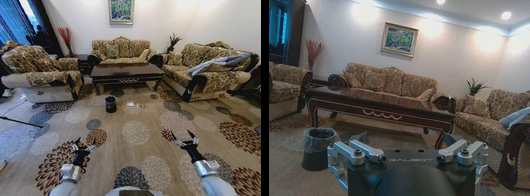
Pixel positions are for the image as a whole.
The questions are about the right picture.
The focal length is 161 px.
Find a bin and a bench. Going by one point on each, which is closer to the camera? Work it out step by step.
Bin: at (318, 146), depth ≈ 118.3 cm
Bench: at (379, 105), depth ≈ 181.7 cm
Compare the depths: 118.3 < 181.7
Closer: bin
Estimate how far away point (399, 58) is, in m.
3.831
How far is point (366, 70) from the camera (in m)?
3.485
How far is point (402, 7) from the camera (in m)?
3.673
